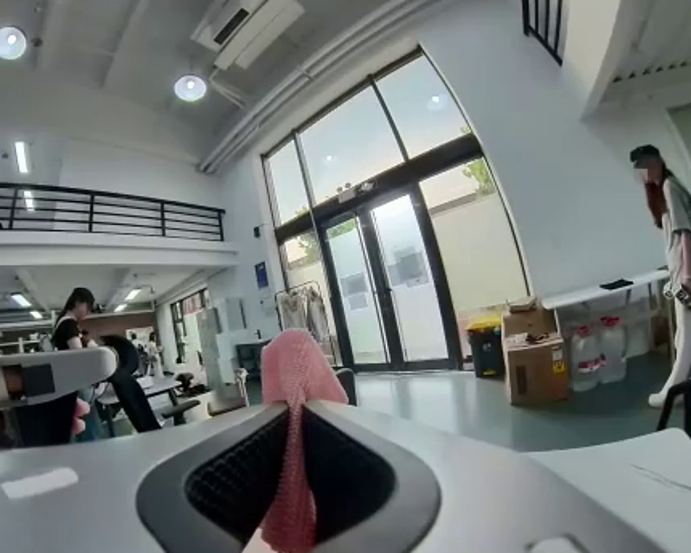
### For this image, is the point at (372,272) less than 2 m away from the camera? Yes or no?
no

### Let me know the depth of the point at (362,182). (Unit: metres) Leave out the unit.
3.32

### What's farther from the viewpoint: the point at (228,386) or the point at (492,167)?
point at (228,386)

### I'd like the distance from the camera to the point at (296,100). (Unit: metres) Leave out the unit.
3.54

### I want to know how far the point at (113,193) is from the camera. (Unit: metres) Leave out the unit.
2.76

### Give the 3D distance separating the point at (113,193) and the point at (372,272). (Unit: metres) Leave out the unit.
4.28

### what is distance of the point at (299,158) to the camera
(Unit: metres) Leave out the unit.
3.92

